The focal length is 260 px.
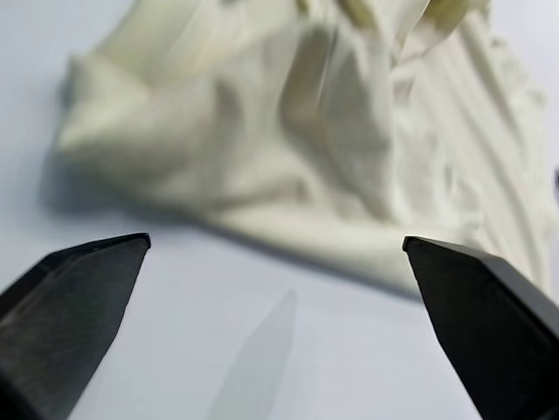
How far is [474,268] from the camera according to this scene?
6.5 cm

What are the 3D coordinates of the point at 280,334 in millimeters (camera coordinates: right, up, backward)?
(1, -58, -139)

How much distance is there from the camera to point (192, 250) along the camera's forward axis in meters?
0.118

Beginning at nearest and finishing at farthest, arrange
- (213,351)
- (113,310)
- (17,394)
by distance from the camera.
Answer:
1. (17,394)
2. (113,310)
3. (213,351)

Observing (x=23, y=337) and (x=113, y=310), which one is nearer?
(x=23, y=337)

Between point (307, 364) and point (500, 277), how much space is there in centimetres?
11.2

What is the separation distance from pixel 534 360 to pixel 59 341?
98mm

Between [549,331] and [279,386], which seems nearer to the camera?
[549,331]

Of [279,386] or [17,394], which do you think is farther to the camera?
[279,386]

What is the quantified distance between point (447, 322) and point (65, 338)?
9.9 centimetres

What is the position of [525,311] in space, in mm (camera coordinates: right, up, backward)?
(48, -17, -52)

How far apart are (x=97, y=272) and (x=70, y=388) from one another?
27 millimetres

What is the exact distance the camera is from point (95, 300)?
0.071 metres

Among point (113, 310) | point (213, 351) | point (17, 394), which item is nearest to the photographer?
point (17, 394)

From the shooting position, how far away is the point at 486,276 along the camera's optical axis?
0.201ft

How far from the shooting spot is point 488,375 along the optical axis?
0.202ft

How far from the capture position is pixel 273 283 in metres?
0.139

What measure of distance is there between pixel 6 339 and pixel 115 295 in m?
0.035

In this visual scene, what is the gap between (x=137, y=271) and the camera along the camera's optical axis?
9.3 cm

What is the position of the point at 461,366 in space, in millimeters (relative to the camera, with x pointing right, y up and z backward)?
(49, -37, -70)

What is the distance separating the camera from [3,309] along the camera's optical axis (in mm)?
49

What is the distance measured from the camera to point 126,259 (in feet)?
0.276

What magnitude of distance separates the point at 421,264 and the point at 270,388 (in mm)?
97
